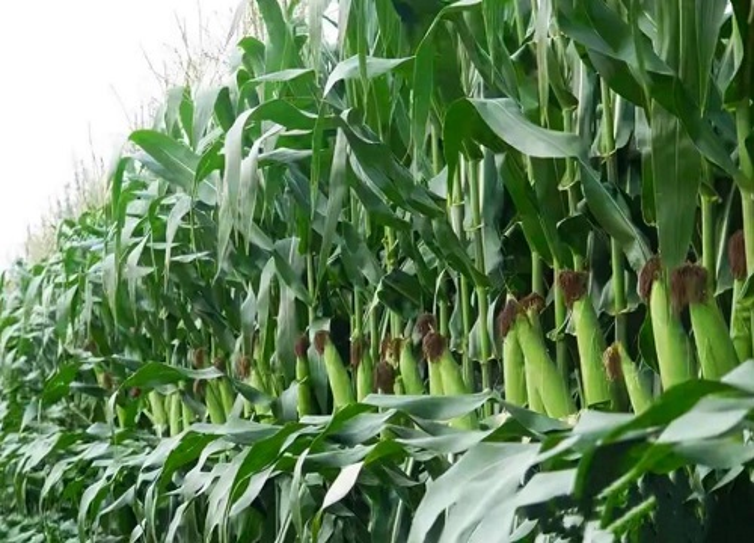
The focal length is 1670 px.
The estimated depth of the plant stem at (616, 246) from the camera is 316 centimeters.
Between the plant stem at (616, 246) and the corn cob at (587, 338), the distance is 18 centimeters.
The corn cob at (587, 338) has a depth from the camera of 316 centimeters.
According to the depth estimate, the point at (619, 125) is 329 centimeters from the camera.
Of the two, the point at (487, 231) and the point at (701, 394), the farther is the point at (487, 231).
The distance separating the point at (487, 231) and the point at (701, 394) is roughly 137 centimeters.
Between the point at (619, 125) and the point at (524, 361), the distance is 50 centimeters.
